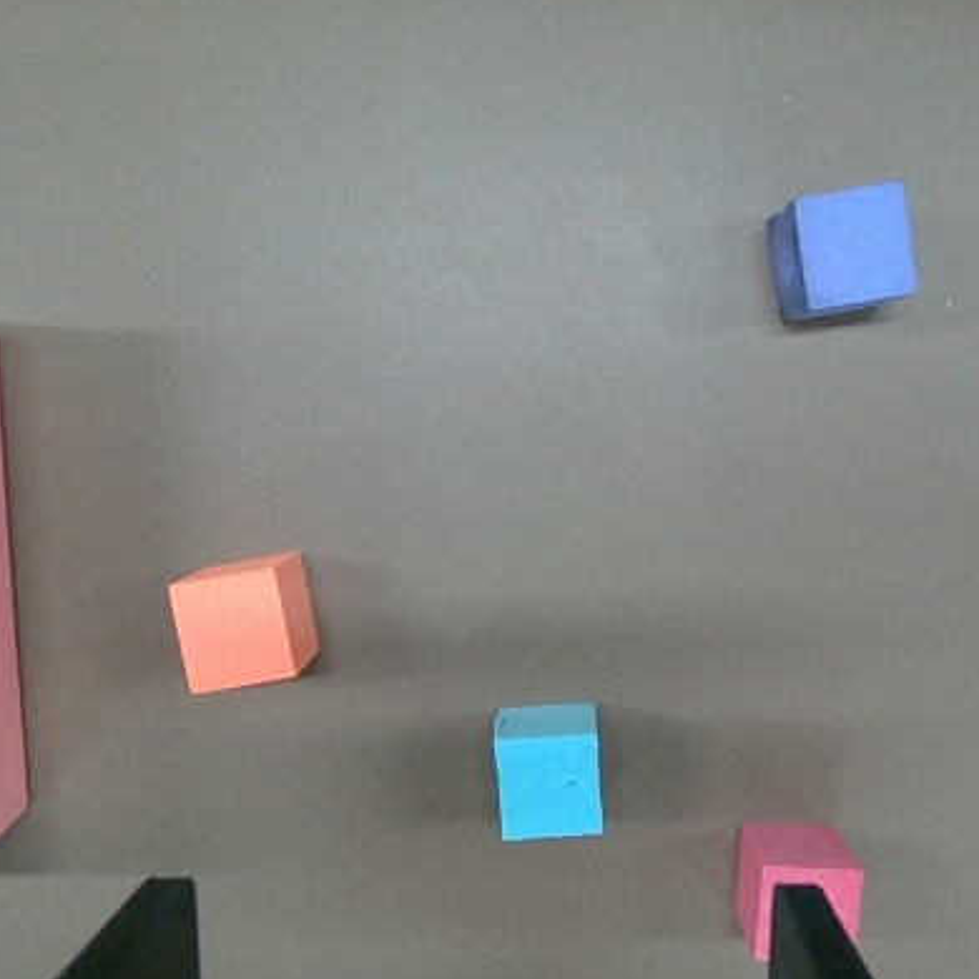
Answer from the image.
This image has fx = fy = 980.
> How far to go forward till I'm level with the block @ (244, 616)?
Around 36.4 cm.
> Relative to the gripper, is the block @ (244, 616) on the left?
Yep.
